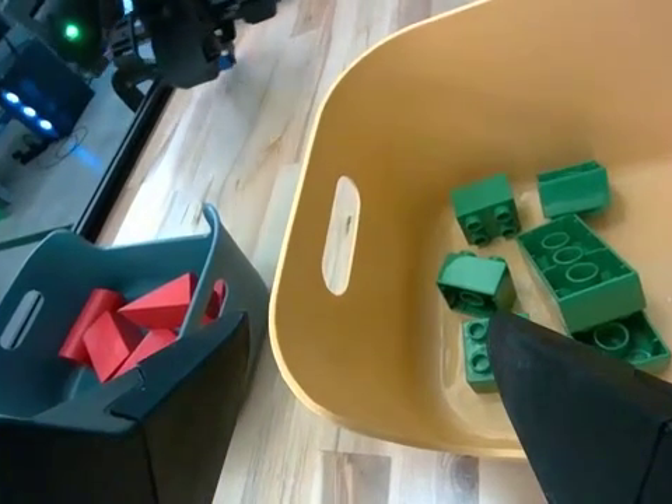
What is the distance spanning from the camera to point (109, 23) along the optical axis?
0.374m

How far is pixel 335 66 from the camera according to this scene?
461 mm

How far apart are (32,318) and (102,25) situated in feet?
0.794

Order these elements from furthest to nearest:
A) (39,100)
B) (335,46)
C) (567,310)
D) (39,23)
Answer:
(39,100) → (335,46) → (39,23) → (567,310)

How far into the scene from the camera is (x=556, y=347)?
8.3 centimetres

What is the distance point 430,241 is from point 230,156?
259 mm

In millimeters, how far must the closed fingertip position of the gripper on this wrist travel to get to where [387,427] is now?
57

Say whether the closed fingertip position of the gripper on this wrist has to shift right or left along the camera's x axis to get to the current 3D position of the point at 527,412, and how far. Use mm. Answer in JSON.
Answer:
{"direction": "right", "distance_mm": 29}

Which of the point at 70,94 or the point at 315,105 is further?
the point at 70,94

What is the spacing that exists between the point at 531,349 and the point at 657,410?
2.7 cm

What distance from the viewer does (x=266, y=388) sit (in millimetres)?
288

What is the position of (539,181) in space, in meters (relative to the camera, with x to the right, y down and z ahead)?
(0.111, -0.039, 0.249)

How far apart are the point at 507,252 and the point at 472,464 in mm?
115

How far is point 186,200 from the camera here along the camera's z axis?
0.448 m

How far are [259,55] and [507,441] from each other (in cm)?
50.5

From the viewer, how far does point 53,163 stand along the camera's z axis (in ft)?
9.713

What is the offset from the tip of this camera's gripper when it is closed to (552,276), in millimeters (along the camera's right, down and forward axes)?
(90, -9, 98)

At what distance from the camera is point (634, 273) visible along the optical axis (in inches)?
7.38

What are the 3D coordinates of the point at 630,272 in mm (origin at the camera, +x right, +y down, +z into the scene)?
(122, 8, 189)

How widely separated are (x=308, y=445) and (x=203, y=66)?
0.340 meters

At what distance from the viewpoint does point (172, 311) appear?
28.4 cm

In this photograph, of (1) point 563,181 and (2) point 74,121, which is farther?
(2) point 74,121

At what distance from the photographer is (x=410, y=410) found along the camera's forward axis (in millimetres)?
216

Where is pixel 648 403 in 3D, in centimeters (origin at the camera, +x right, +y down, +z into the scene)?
(4.3, 2.1, 6.3)

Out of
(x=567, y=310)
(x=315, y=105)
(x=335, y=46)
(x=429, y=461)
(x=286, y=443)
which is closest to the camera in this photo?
(x=567, y=310)

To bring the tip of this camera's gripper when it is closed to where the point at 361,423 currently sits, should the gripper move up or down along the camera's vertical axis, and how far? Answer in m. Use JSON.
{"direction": "down", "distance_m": 0.031}

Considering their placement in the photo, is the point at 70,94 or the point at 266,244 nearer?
the point at 266,244
